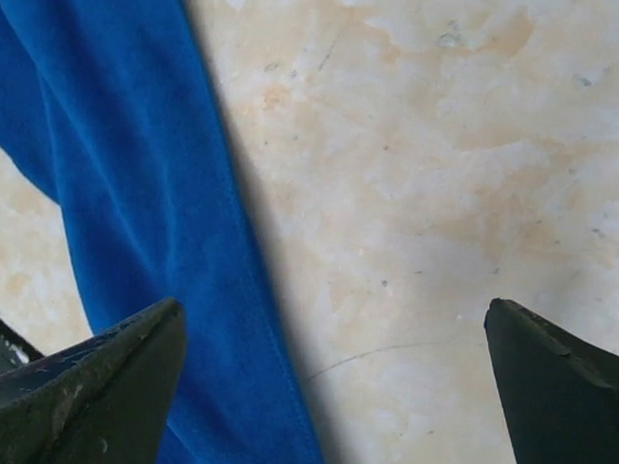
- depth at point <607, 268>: 0.207 m
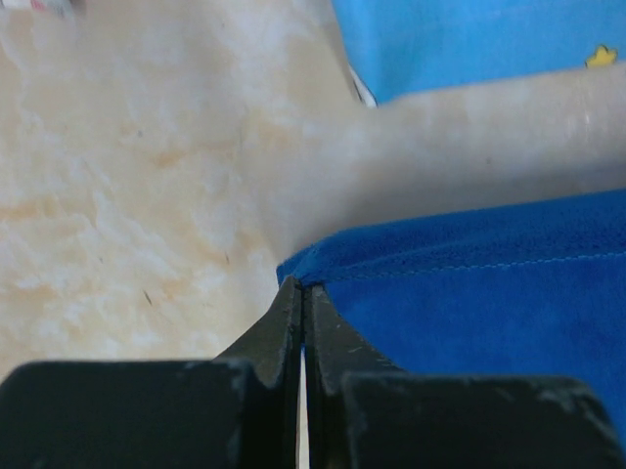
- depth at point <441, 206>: 0.201 m
